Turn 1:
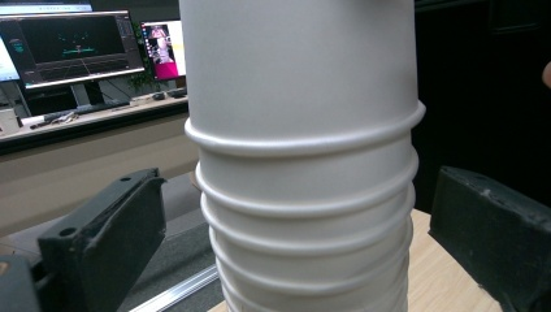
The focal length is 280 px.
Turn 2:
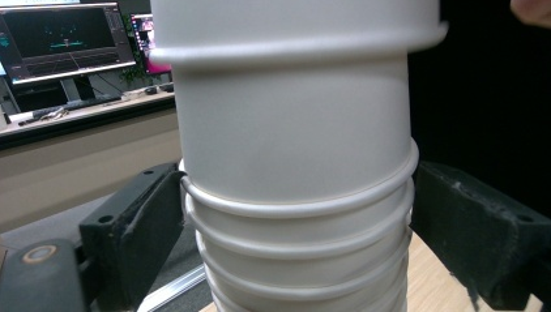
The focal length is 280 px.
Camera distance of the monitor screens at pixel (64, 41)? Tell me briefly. I'd estimate 151 cm.
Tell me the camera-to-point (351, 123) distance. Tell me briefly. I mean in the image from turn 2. Depth: 6 cm.
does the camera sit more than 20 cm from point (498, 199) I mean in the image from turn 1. nope
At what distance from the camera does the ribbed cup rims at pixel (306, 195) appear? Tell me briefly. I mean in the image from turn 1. 6 cm, roughly.
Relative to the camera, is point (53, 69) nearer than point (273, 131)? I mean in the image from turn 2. nope
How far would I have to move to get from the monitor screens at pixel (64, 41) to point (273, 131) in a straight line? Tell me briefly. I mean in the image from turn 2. My estimate is 194 cm.
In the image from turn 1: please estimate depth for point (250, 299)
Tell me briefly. It's 8 cm away.
